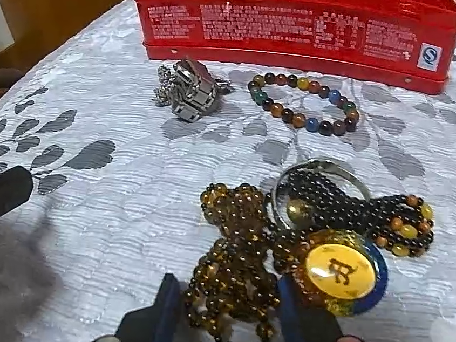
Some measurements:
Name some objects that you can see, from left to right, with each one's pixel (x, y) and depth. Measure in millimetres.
silver bangle: [191, 91]; 186 mm
colorful bead bracelet: [299, 121]; 182 mm
silver bangle: [330, 168]; 164 mm
round yellow pendant: [338, 271]; 117 mm
black bead necklace: [402, 225]; 123 mm

